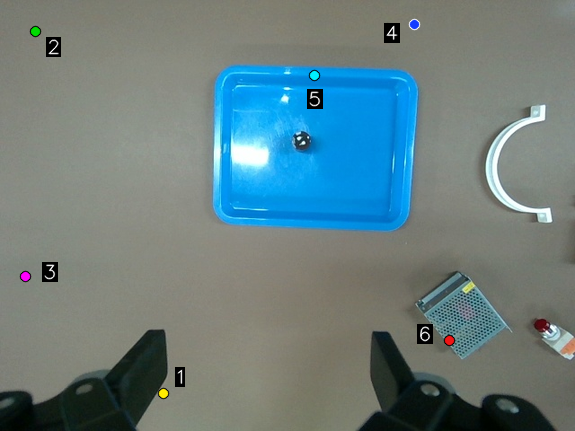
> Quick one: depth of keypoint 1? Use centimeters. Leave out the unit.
67.5
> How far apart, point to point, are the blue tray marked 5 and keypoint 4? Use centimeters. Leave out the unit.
19.4
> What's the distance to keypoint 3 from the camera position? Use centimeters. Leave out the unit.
65.6
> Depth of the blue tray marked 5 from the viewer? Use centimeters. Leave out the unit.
57.1
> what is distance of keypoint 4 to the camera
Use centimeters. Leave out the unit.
58.4
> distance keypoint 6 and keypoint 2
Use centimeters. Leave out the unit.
90.5
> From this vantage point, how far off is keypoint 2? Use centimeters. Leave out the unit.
60.6
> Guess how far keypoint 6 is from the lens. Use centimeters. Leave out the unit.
60.6
